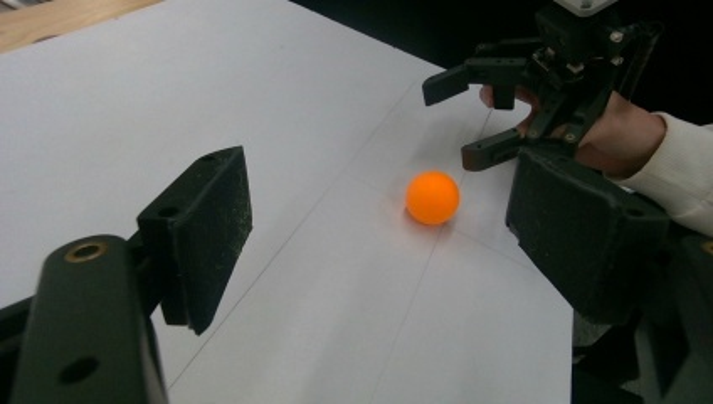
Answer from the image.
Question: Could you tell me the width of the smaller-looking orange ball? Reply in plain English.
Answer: I'd say 37 mm.

